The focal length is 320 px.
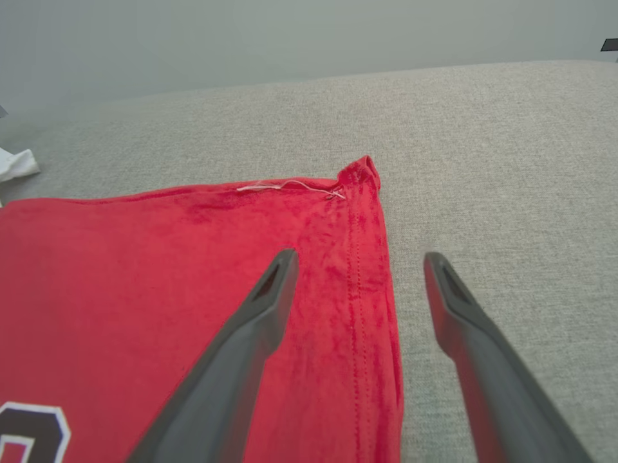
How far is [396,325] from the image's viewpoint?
0.144m

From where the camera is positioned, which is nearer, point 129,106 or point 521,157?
point 521,157

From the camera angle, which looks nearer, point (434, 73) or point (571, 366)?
point (571, 366)

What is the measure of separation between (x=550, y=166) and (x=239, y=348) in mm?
221

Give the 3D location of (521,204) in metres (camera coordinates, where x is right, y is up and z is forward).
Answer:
(0.127, 0.016, 0.174)

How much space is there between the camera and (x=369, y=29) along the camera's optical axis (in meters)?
0.479

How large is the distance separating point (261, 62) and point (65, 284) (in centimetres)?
47.7

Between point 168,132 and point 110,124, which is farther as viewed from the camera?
point 110,124

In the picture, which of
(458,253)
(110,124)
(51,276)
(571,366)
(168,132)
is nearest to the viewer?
(571,366)

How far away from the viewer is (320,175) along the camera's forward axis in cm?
21.7

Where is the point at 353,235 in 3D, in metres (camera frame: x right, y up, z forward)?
(0.024, -0.002, 0.169)

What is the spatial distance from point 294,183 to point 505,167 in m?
0.140

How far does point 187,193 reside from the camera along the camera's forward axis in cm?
21.7

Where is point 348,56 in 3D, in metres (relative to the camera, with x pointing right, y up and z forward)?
(0.065, 0.290, 0.513)

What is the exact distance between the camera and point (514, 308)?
0.138m

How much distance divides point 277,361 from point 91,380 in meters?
0.087

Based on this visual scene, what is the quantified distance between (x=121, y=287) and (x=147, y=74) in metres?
0.546

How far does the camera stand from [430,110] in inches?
9.84

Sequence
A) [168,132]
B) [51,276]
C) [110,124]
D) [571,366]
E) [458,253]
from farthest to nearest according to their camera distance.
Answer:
[110,124], [168,132], [51,276], [458,253], [571,366]

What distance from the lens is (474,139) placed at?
217 mm

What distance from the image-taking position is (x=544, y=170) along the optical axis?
0.188m

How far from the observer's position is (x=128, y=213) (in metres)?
0.215

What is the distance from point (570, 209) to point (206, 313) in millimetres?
210
